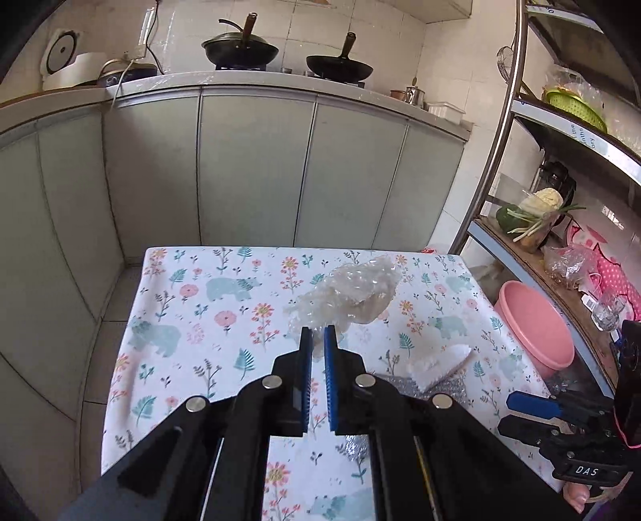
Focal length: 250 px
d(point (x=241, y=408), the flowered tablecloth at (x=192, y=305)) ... 21.5 cm
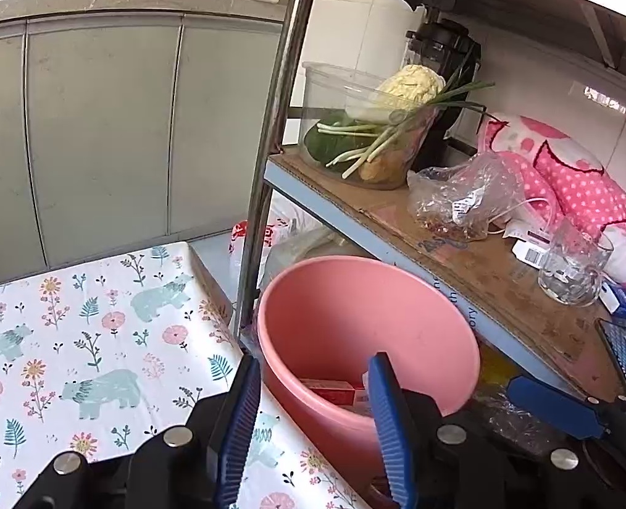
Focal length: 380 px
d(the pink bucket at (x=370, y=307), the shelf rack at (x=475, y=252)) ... 15.4 cm
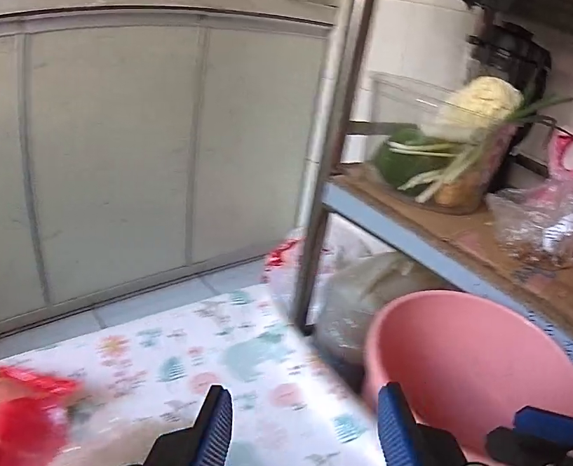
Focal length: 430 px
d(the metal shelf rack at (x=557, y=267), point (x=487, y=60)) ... 37.6 cm
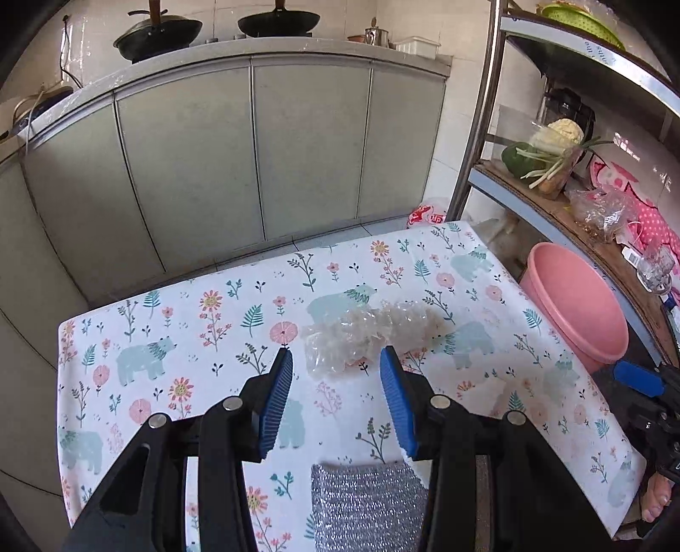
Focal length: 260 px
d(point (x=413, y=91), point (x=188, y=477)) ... 113.9 cm
